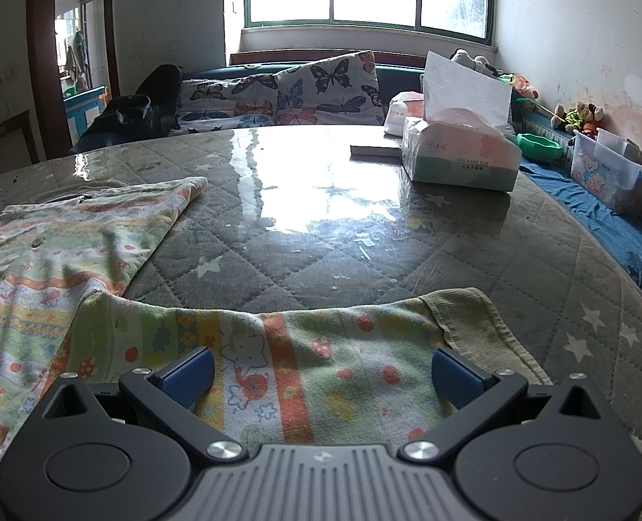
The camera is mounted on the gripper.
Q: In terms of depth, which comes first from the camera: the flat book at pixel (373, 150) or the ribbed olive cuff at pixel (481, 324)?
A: the ribbed olive cuff
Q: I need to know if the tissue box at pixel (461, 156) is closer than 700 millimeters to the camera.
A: yes
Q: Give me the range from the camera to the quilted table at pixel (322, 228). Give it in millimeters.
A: 263 millimeters
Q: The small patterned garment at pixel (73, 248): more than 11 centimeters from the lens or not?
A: yes
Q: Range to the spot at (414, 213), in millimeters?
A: 287 millimeters
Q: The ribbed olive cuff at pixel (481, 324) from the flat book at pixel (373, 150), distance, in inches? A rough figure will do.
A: 12 inches
